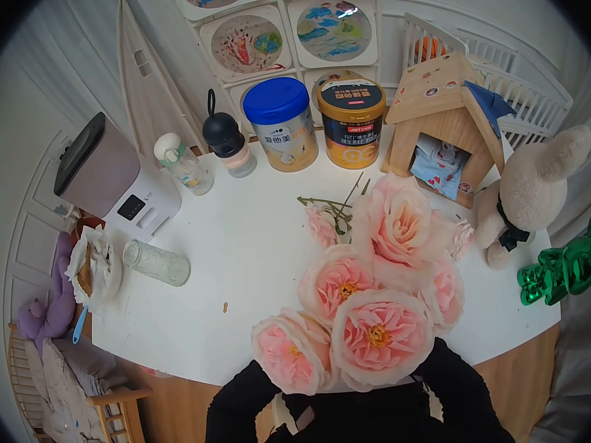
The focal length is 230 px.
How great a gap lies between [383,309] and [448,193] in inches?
13.56

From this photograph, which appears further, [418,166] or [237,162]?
[237,162]

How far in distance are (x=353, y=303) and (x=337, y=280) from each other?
5.8 centimetres

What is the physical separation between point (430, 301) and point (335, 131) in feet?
1.22

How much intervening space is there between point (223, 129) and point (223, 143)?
3.0 centimetres

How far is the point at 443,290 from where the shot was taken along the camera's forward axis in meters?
0.16

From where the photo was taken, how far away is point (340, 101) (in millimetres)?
357

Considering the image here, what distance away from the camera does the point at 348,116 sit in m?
0.35

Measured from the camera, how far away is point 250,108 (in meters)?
0.38

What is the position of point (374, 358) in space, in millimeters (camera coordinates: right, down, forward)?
(60, 103, 141)

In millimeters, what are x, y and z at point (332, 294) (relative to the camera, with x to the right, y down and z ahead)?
(33, 64, 192)

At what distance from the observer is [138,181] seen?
0.41 m

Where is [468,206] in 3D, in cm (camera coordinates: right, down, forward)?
(38.0, -4.1, 39.2)

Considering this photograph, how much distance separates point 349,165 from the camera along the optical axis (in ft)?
1.59

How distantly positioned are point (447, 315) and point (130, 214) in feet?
1.99

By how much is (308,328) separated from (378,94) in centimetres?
39.3

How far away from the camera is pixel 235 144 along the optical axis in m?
0.46

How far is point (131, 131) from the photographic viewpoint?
3.981ft

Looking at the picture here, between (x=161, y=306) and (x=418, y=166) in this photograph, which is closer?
(x=418, y=166)

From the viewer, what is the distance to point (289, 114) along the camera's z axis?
0.37m
